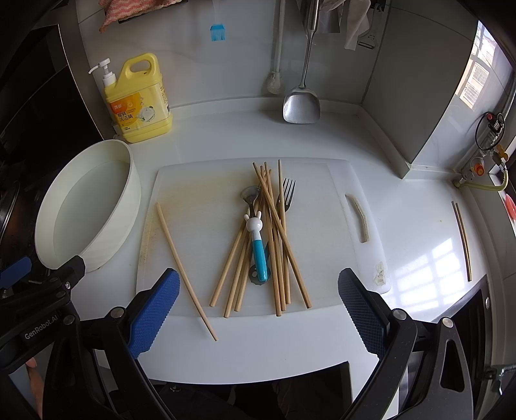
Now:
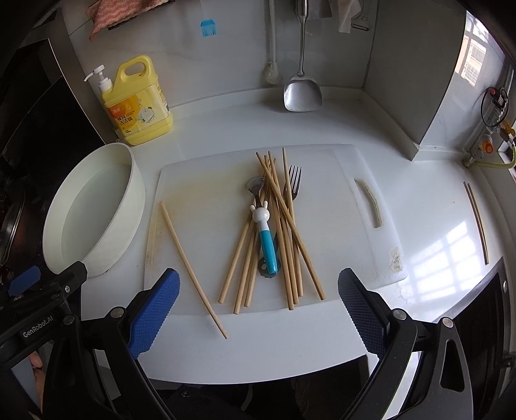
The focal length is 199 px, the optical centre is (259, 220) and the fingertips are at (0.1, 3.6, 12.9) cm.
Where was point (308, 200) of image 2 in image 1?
[300, 213]
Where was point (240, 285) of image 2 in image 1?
[231, 290]
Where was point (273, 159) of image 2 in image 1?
[269, 170]
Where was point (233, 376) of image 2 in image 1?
[220, 377]
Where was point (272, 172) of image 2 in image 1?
[267, 183]
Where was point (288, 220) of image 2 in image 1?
[280, 231]
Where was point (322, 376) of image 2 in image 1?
[303, 380]
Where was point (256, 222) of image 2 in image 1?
[249, 231]
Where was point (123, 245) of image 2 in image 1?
[117, 243]
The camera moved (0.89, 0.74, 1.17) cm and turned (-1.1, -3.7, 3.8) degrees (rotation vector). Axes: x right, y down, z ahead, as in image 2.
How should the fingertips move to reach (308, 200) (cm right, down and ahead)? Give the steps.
In image 1: (300, 213)
Lens distortion: small
Corrected for the turn = (300, 213) rotated by (1.1, 3.7, -3.8) degrees = (313, 206)
Shift in y = 206 - 200 = 6 px, too small to triangulate
Estimated depth ~ 29.2 cm
Right of the camera ~ 7.4 cm
Down from the camera ~ -3.1 cm
Offset = (right, down, depth) - fingertips = (7.4, -3.1, 29.2) - (0.1, 3.6, 12.9) = (7.3, -6.7, 16.3) cm
Would the fingertips close on that exact spot? no
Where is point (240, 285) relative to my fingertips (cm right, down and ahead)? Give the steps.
In image 1: (231, 290)
Lens distortion: small
Corrected for the turn = (231, 290) rotated by (1.1, 3.7, -3.8) degrees = (249, 287)
Shift in x = 249 - 240 = 9 px, too small to triangulate
Estimated depth ~ 23.4 cm
Right of the camera ~ -2.3 cm
Down from the camera ~ 7.9 cm
Offset = (right, down, depth) - fingertips = (-2.3, 7.9, 23.4) - (0.1, 3.6, 12.9) = (-2.4, 4.3, 10.5) cm
Would the fingertips close on that exact spot? no
